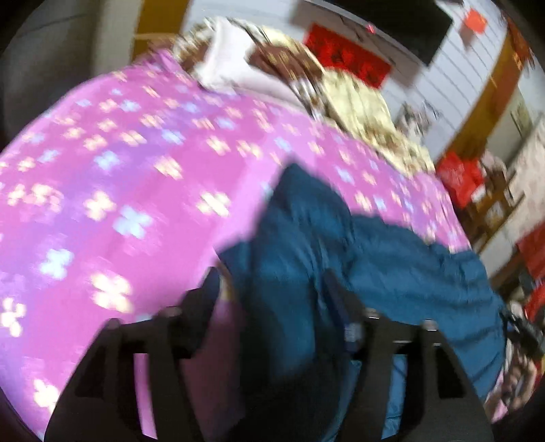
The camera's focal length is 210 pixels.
The estimated depth of point <200, 270> from the camera is 19.1 centimetres.
The estimated depth of point <106, 294> from the camera is 13.7 centimetres.
Seen from the camera, of point <105, 316> and point <426, 179> the further one is point <426, 179>.
